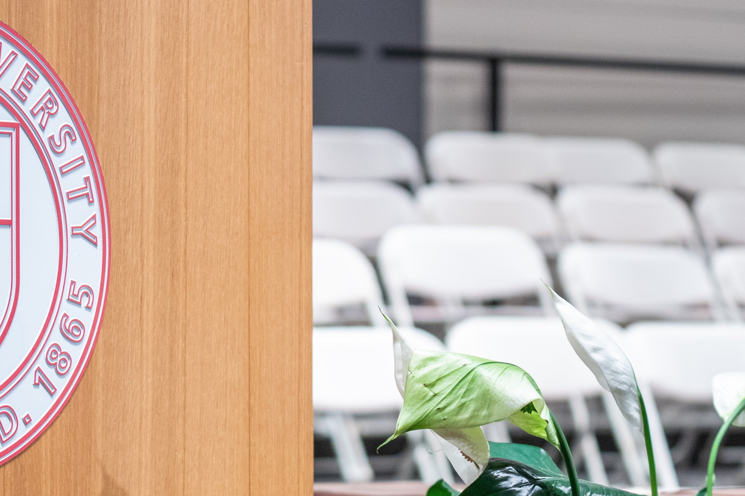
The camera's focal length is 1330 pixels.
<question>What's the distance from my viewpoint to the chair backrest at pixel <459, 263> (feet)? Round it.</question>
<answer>Approx. 13 feet.</answer>
